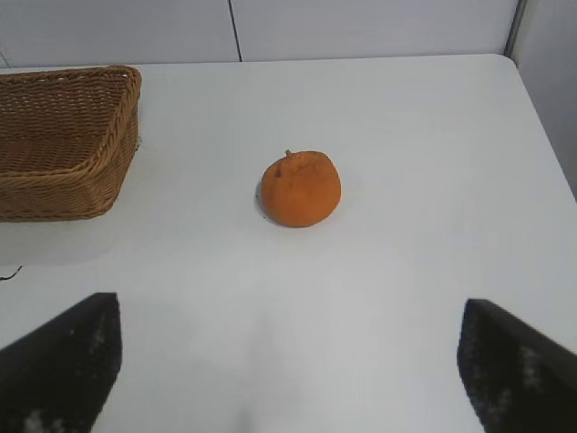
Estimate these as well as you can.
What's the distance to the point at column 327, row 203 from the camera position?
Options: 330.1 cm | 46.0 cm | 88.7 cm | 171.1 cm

46.0 cm

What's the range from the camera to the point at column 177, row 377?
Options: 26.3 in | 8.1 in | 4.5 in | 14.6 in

14.6 in

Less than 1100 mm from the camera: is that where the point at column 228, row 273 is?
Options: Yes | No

Yes

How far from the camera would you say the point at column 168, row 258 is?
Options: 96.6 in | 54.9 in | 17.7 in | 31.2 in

17.7 in

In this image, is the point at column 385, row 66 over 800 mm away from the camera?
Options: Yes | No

No

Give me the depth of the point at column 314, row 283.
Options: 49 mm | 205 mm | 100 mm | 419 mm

419 mm

